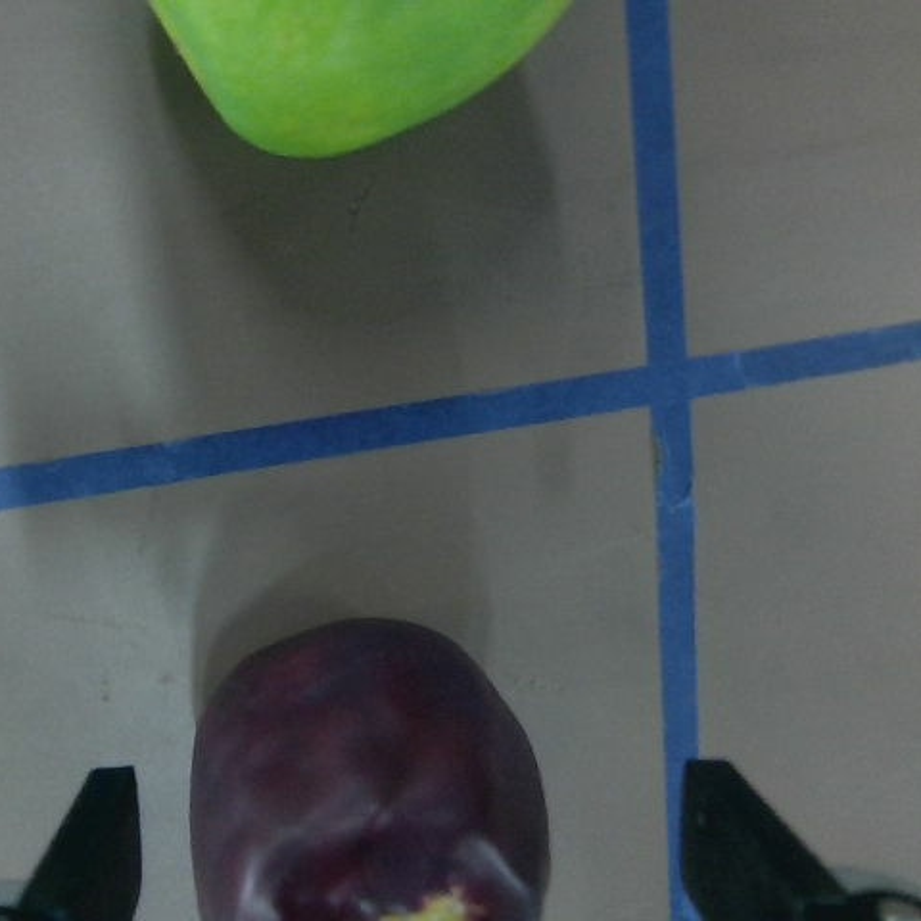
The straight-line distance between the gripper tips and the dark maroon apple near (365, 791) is 0.3 inches.
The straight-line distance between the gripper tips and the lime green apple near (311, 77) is 4.7 inches.
